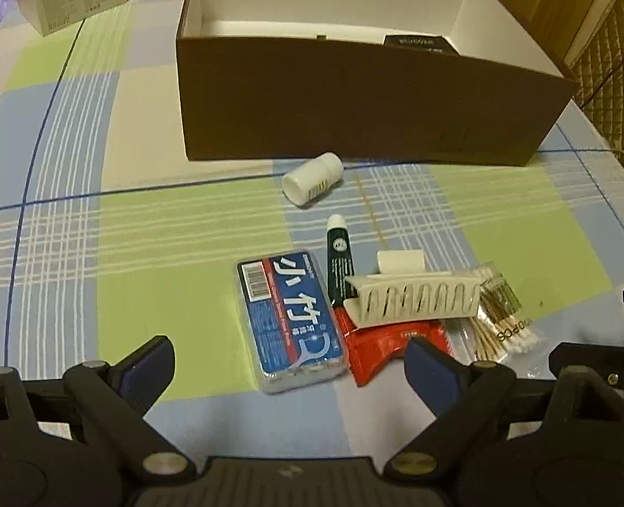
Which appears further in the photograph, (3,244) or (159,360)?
(3,244)

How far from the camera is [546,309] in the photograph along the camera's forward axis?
31.7cm

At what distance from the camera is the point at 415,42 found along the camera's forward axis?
1.357ft

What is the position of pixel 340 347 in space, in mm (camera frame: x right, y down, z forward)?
(17, 55, 246)

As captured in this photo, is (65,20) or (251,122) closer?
(251,122)

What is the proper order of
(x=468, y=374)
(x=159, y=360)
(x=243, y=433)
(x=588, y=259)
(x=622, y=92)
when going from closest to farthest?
(x=468, y=374)
(x=159, y=360)
(x=243, y=433)
(x=588, y=259)
(x=622, y=92)

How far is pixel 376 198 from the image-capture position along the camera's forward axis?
354 mm

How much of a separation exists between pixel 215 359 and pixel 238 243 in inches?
3.60

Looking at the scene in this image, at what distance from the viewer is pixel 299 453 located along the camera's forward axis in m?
0.24

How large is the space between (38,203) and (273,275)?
0.697ft

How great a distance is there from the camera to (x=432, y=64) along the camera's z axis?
28.4cm

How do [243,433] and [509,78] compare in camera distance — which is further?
[509,78]

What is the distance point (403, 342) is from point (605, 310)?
227 mm

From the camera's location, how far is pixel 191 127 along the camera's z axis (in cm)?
30.9

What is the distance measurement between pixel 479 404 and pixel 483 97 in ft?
1.00

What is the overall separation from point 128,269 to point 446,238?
9.88 inches

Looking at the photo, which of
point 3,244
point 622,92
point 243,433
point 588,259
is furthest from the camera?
point 622,92

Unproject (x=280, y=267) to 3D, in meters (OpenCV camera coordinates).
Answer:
(-0.020, 0.009, 0.270)

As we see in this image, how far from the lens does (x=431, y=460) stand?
0.06 metres

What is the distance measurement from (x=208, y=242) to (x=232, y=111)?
0.10m

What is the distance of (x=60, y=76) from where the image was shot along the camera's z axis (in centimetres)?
38.2

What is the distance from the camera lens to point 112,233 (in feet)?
0.98

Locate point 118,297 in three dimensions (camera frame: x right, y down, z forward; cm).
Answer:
(-13.4, 3.1, 27.3)
